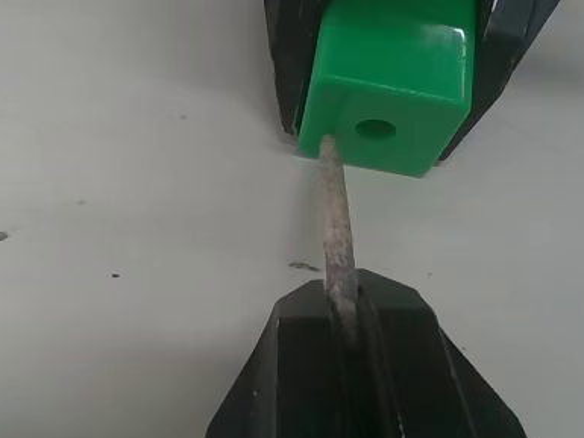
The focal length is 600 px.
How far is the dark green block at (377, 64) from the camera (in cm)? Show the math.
Physical size ≈ 2.7 cm
Opposite edges: (315, 52), (471, 83)
Size in the image = √((471 - 315)² + (83 - 52)²) = 159 px
Depth = focal length × physical size / size in the image = 600 × 2.7 / 159 = 10.2 cm
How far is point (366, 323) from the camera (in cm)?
8.0
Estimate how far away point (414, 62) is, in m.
0.101
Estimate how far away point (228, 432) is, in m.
0.066
